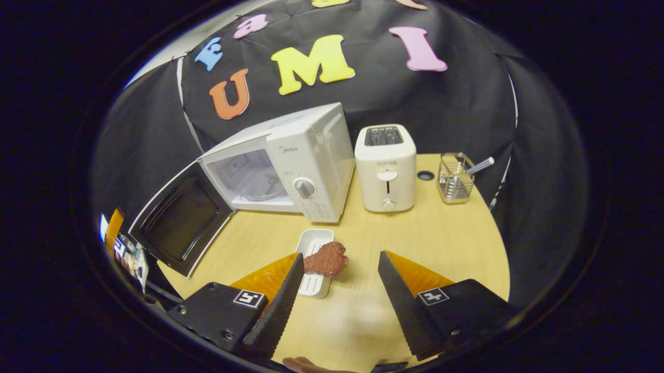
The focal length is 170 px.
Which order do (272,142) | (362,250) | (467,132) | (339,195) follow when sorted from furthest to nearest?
(467,132) → (339,195) → (362,250) → (272,142)

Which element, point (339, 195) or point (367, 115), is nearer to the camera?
point (339, 195)

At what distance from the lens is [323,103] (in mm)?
602

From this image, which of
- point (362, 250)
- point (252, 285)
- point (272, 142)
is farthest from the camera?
point (362, 250)

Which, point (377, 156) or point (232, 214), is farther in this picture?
point (232, 214)

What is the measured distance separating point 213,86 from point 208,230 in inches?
32.84

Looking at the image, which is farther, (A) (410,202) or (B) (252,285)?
(A) (410,202)

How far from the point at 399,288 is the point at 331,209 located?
0.275 meters

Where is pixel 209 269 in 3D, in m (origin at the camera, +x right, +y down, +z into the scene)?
(-0.359, 0.261, 0.329)

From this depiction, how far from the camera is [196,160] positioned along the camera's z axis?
39.4 cm

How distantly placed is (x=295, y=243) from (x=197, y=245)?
0.344m

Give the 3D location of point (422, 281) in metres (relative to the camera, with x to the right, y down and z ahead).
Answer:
(0.058, 0.067, 0.081)

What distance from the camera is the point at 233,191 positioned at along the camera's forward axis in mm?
526

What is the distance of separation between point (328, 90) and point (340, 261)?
66.8 cm

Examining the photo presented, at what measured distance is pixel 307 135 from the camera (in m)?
0.256

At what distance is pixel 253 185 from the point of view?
1.874ft

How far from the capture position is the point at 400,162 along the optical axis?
0.953 ft

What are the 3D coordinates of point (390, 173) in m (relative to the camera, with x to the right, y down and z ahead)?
(0.109, -0.036, 0.302)

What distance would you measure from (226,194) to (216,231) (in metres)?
0.152

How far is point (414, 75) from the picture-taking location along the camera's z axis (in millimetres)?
422

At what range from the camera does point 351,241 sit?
34.0cm

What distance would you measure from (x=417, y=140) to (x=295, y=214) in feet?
1.876

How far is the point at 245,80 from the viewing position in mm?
554
